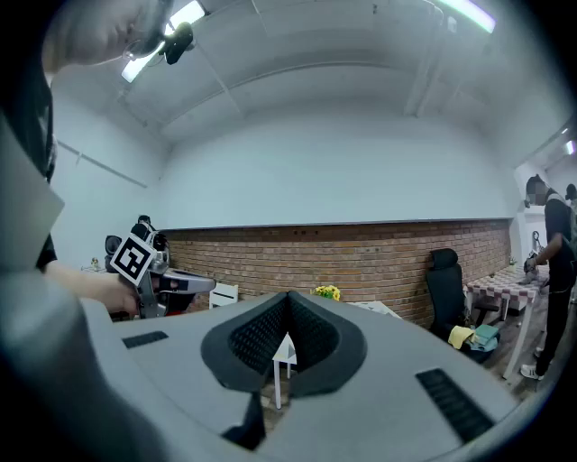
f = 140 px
How much further from the lens than the spot at pixel (302, 132) is the spot at pixel (185, 124)?
=> 0.9 ft
How much further from the lens than the spot at pixel (277, 141) is the spot at pixel (196, 166)?
=> 0.8 ft
What's the depth of the spot at pixel (250, 184) in this frame?
=> 4.3 ft
Give the depth of the spot at pixel (238, 157) relative to the camera.
=> 4.7 ft
What distance separates the spot at pixel (278, 122) from the spot at pixel (250, 184)?
=> 3.0 ft
